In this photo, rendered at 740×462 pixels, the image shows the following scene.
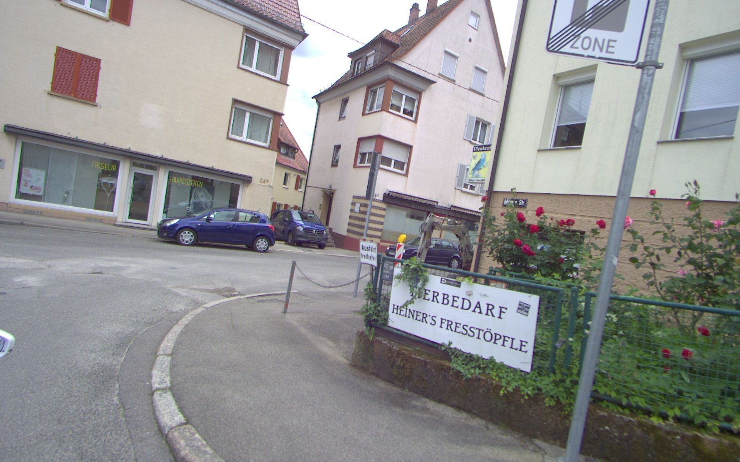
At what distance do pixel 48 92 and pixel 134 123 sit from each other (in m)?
2.58

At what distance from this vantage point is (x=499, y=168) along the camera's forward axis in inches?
335

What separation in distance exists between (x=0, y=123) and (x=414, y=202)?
679 inches

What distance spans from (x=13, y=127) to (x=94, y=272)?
9.32 metres

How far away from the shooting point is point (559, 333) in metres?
3.98

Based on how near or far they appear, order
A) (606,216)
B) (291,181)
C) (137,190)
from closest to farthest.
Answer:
(606,216)
(137,190)
(291,181)

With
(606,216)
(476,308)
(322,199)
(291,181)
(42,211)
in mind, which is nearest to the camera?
(476,308)

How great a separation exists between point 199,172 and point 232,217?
2.85 meters

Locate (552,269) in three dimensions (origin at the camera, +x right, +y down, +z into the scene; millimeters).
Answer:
(2403, 358, 5042)

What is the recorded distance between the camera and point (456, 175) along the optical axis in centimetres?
2304

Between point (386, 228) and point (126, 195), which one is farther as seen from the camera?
point (386, 228)

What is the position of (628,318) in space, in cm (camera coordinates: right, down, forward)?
(231, 67, 342)

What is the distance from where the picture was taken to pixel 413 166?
70.0 ft

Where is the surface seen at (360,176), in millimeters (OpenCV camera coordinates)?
(-624, -3513, 21204)

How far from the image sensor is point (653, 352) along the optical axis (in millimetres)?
3200

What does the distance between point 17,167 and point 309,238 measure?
1089cm

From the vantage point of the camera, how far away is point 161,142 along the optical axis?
15.0m

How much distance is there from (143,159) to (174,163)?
1070 mm

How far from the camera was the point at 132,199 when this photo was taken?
49.2 ft

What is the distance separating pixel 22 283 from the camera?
20.0ft

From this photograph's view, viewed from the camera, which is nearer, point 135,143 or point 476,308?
point 476,308

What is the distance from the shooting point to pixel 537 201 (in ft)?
25.1

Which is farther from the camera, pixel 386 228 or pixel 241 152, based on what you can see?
pixel 386 228
